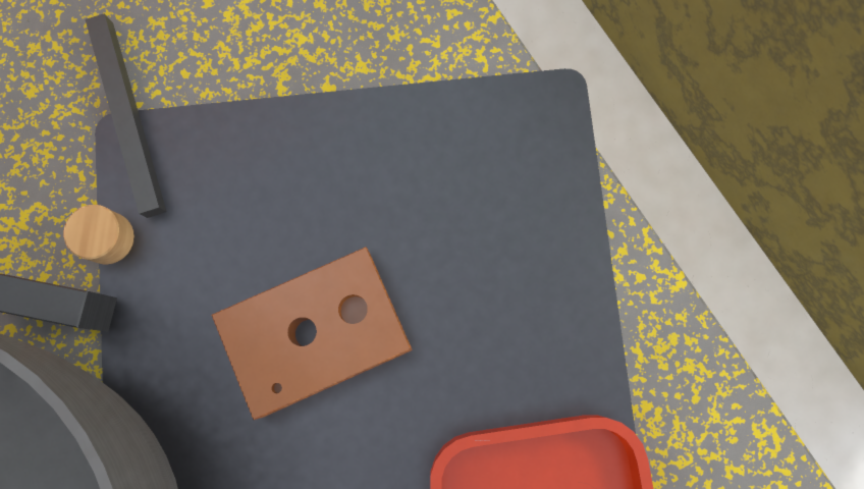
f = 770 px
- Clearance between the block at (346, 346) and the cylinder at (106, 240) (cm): 6.2 cm
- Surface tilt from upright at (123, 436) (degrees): 6 degrees
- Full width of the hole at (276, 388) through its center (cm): 0.5 cm
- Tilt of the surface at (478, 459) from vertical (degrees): 90 degrees
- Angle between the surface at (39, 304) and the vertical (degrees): 90 degrees
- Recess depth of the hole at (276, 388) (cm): 0.6 cm
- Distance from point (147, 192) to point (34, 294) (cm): 7.5 cm
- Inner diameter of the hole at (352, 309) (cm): 1.5 cm
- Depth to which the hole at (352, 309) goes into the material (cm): 1.1 cm
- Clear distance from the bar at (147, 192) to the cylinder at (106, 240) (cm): 0.9 cm
